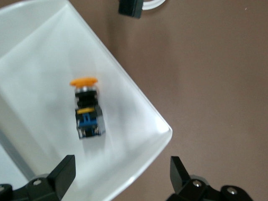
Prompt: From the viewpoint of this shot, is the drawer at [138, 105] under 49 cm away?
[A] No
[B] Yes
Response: B

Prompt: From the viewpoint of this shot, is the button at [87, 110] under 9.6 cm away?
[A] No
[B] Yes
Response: A

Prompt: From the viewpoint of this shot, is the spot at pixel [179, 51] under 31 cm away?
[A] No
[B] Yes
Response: A

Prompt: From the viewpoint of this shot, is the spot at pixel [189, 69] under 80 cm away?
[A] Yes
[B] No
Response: A

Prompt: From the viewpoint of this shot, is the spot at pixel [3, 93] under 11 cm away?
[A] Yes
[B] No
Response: B

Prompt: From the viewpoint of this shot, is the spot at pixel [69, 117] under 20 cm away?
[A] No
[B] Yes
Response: A

